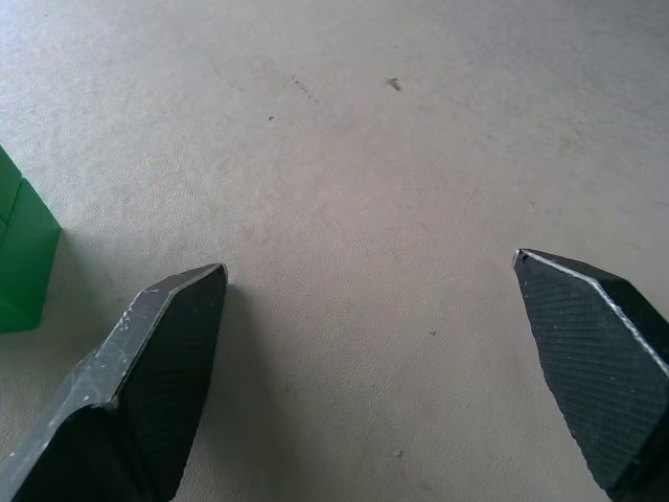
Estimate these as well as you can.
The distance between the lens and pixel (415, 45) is 7.1 inches.
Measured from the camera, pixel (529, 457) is 3.3 inches away.
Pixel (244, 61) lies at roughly 6.5 inches from the camera.
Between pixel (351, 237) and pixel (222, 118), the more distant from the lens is pixel (222, 118).
